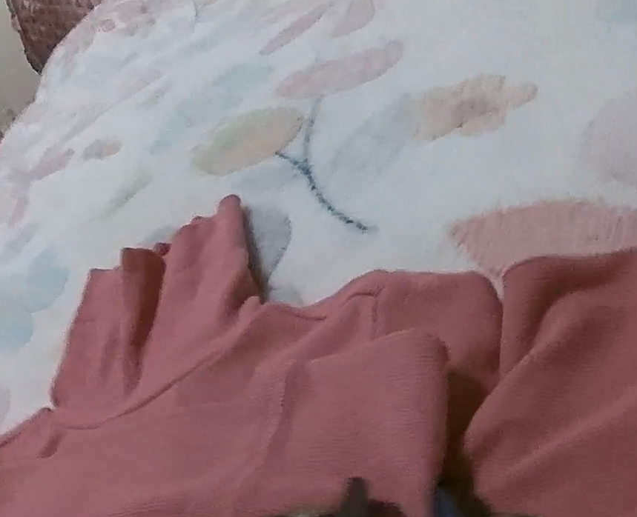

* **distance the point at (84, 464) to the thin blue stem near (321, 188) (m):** 0.20
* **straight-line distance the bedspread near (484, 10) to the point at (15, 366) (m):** 0.47
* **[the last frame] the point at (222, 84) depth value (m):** 0.58
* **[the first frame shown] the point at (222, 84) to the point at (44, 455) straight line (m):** 0.42
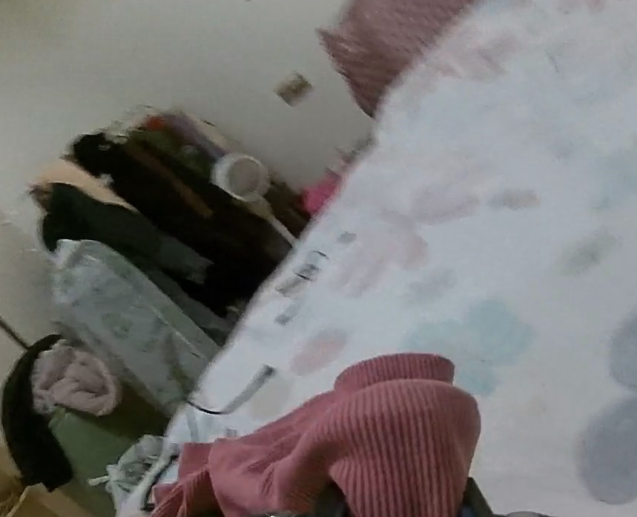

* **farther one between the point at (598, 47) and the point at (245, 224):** point at (245, 224)
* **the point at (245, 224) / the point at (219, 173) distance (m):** 0.28
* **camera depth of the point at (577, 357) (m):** 0.36
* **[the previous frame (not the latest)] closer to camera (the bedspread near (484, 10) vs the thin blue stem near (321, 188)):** thin blue stem
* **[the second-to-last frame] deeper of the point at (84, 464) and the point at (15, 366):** point at (15, 366)
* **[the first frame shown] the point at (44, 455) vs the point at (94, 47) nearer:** point at (44, 455)
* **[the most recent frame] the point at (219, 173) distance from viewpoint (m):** 2.56
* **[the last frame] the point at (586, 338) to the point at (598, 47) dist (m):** 0.79
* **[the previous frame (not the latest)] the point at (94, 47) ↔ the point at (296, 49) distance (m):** 1.14
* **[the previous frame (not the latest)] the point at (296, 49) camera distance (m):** 0.54
